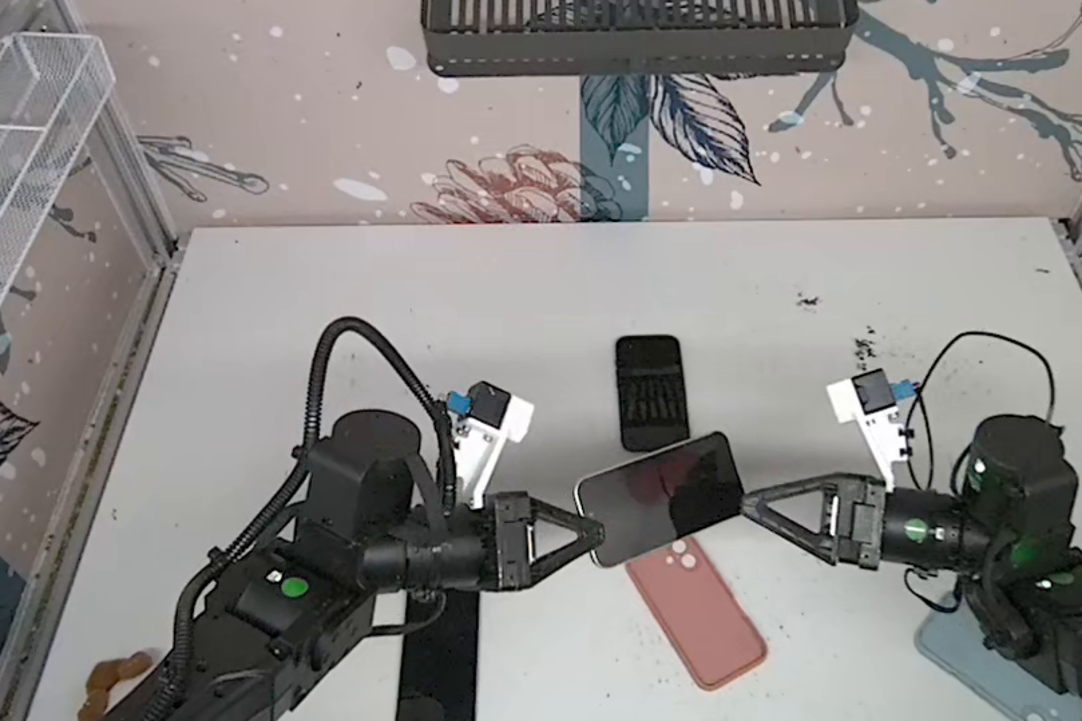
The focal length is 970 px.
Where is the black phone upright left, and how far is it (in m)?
(448, 708), 0.857 m
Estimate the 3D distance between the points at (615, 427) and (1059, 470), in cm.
49.2
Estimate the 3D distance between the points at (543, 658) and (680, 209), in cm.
59.9
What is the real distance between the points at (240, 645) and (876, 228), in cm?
95.0
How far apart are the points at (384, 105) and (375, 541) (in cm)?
65.8
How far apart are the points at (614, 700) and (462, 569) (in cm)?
29.2
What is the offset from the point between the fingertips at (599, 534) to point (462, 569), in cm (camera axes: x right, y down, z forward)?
-9.6, 0.8, -7.2
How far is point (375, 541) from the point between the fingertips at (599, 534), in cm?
19.2
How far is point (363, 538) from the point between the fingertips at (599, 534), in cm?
20.0
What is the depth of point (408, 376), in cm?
70.9
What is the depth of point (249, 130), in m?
1.160
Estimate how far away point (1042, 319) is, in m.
1.156
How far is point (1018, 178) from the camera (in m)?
1.216
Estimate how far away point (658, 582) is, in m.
0.922
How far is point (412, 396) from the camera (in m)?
0.711
